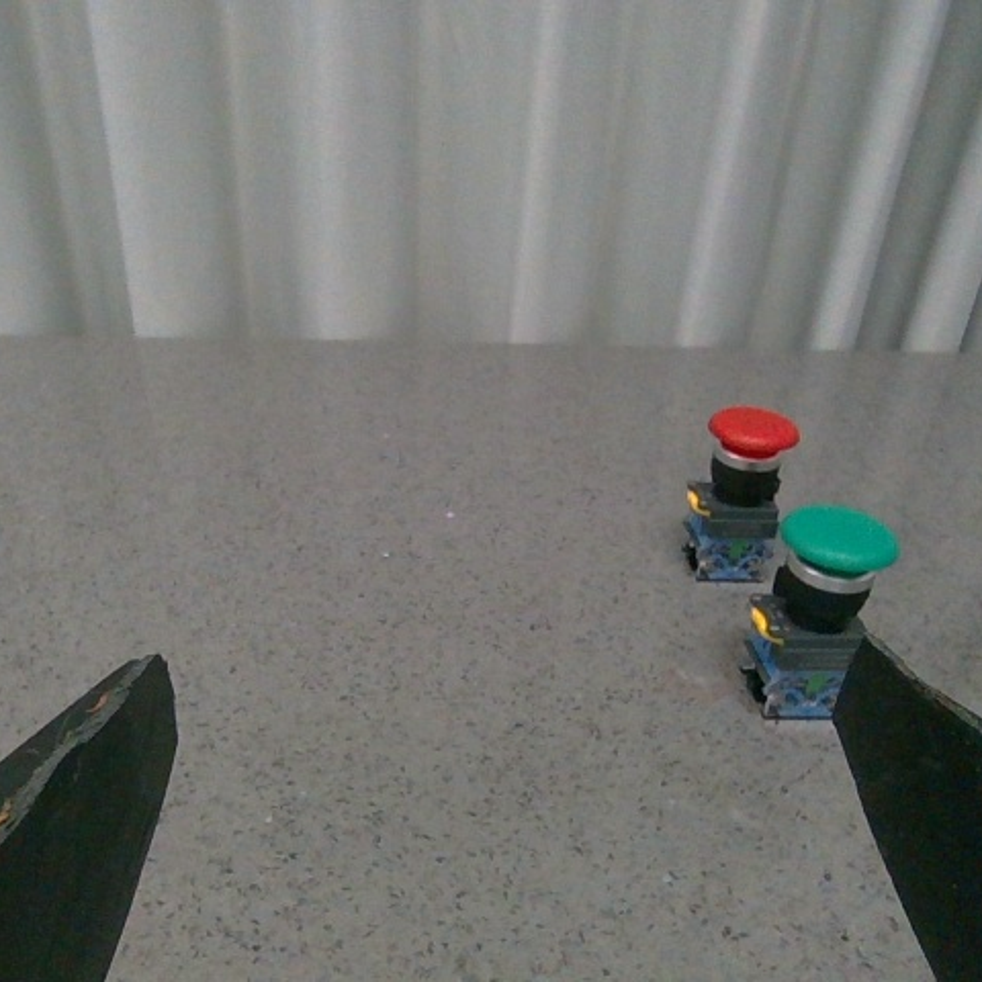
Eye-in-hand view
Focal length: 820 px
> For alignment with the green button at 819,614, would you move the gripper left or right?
right
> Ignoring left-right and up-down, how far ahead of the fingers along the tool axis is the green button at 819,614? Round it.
15 cm
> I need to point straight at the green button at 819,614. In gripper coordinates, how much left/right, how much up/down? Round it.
right 13 cm, down 11 cm
